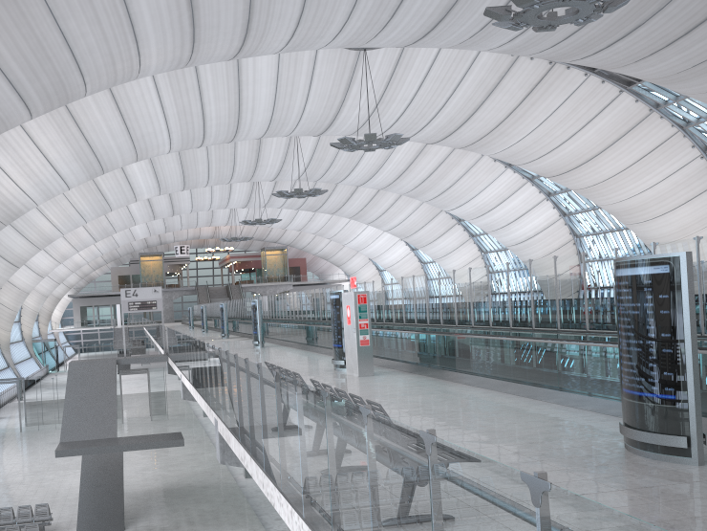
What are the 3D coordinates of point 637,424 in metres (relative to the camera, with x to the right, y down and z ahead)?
(2.68, 1.50, 8.10)

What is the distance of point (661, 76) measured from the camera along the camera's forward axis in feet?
125

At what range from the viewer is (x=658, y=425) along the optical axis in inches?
308

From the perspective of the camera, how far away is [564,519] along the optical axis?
2424 mm

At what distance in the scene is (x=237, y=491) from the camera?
98.4 ft

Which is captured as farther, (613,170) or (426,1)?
(613,170)

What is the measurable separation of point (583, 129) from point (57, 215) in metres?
36.8

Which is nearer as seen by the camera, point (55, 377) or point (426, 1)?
point (426, 1)

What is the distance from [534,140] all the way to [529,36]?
57.2 feet

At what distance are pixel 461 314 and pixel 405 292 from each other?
4.06 meters

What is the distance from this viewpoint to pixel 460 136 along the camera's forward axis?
172 ft

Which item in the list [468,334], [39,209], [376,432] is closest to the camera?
[376,432]

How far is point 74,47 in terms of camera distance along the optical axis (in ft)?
88.5

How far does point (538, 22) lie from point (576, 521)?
2419 cm

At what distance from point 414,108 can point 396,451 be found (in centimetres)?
4602

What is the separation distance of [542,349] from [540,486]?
10.4m

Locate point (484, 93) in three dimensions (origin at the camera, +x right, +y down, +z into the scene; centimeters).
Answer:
(722, -947, 4779)

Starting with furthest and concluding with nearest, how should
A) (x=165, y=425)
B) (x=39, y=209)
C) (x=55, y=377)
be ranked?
(x=39, y=209) > (x=55, y=377) > (x=165, y=425)

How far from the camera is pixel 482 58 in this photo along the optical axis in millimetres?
45438

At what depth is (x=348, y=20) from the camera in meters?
31.5

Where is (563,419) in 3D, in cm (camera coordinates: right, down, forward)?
(260, 191, 1060)

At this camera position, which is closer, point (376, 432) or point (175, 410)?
point (376, 432)

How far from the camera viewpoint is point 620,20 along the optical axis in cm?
3308
